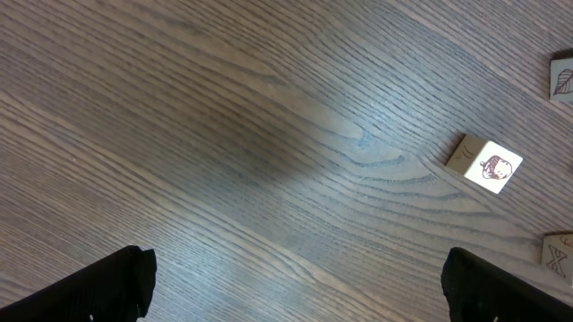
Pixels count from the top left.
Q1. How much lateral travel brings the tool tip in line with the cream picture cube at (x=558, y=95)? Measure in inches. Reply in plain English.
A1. The side offset from the fingertips to the cream picture cube at (x=558, y=95) works out to 8.0 inches right.

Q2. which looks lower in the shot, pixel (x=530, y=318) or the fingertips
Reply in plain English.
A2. Pixel (x=530, y=318) is lower in the shot.

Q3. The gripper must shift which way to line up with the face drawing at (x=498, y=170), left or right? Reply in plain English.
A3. With respect to the fingers, the face drawing at (x=498, y=170) is located on the right.

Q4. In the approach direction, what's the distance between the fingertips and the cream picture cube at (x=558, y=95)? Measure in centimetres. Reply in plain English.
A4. Depth-wise, along the approach, the cream picture cube at (x=558, y=95) lies in front of the fingers by 14.5 centimetres.

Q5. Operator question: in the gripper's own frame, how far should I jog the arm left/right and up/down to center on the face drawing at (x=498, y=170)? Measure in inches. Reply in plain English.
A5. The alignment correction needed for the face drawing at (x=498, y=170) in the gripper's frame is 6.0 inches right and 1.0 inches down.

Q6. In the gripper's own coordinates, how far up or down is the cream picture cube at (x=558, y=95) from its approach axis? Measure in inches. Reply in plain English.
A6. In the gripper frame, the vertical correction needed to align with the cream picture cube at (x=558, y=95) is 0.9 inches up.

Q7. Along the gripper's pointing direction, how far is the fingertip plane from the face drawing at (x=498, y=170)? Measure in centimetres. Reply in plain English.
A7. Along the gripper's pointing direction, the face drawing at (x=498, y=170) lies ahead of the fingertips by 11.2 centimetres.

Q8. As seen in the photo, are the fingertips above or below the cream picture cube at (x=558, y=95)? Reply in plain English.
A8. The fingertips appear below the cream picture cube at (x=558, y=95) in the photo.

